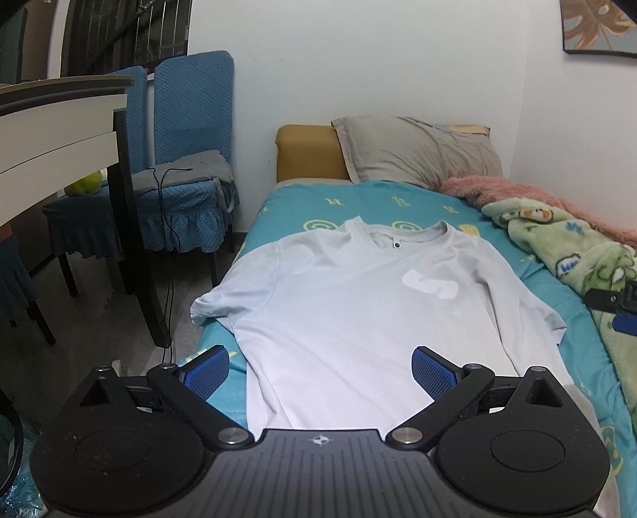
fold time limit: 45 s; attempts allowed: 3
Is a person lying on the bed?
No, nobody is lying on the bed.
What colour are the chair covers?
Blue
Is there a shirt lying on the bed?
Yes, a shirt is spread out on the bed.
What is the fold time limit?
45 s
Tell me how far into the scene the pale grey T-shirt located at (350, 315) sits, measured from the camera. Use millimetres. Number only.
374
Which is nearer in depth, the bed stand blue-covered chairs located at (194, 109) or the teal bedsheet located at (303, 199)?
teal bedsheet
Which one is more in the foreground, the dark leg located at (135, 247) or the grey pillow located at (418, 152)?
dark leg
